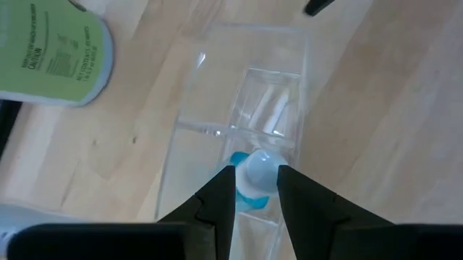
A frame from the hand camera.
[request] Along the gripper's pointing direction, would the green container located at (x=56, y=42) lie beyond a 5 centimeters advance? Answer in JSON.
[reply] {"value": true}
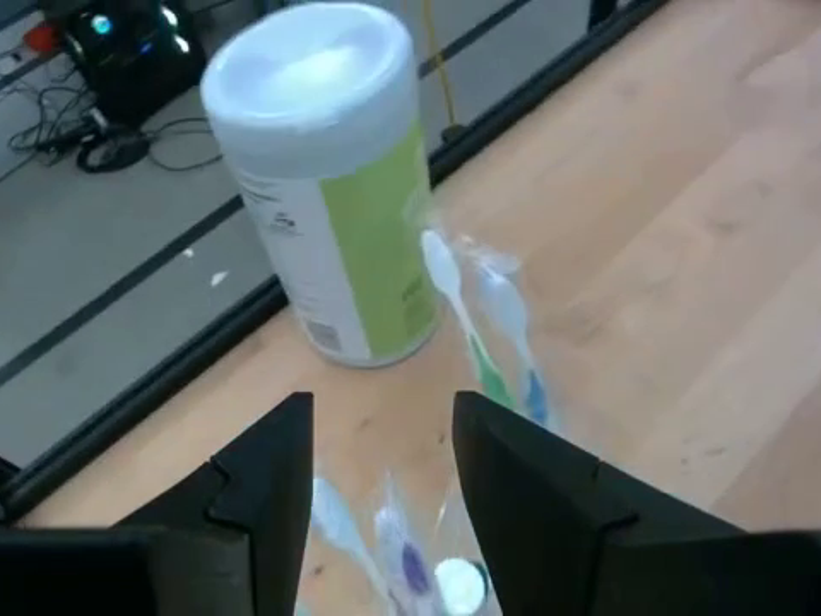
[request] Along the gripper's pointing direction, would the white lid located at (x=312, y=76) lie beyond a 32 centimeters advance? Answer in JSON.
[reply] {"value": false}
